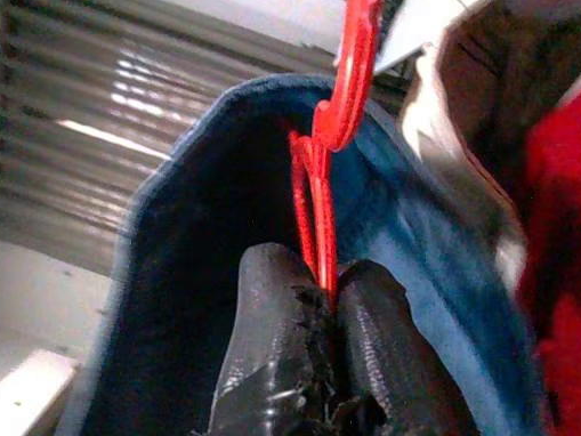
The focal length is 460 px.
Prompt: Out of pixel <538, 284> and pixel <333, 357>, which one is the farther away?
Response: Pixel <538, 284>.

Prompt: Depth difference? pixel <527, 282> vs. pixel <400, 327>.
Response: 13.1 cm.

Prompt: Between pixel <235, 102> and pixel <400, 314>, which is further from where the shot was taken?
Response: Pixel <235, 102>.

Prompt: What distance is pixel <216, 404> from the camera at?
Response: 6.0 cm.

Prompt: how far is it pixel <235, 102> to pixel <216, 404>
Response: 9.8 cm.

